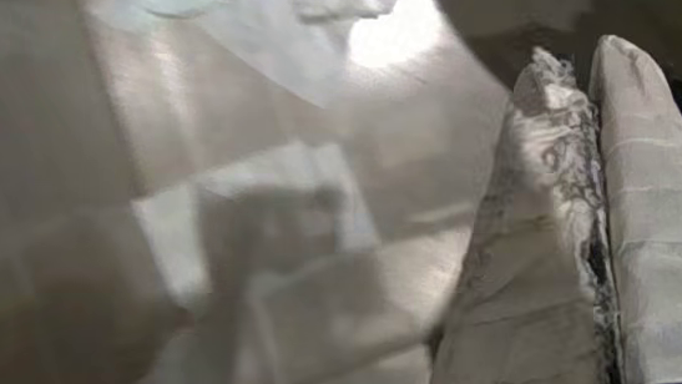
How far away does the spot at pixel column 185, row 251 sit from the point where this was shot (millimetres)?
~782 millimetres

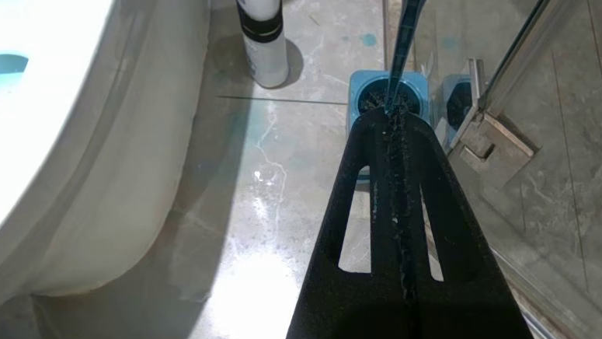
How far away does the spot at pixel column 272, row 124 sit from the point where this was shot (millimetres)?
~797 millimetres

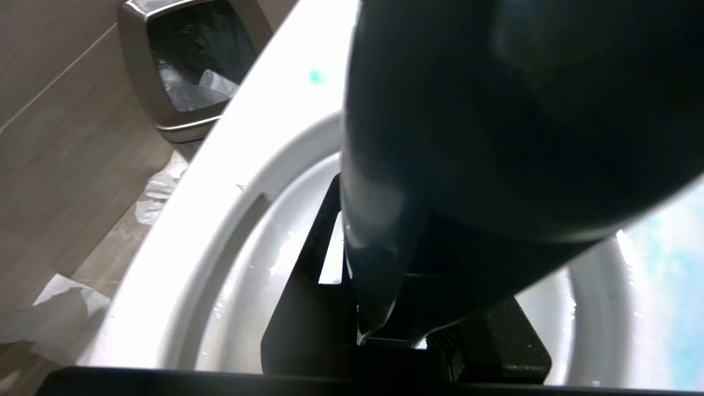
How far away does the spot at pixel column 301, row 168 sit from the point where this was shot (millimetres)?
~301 millimetres

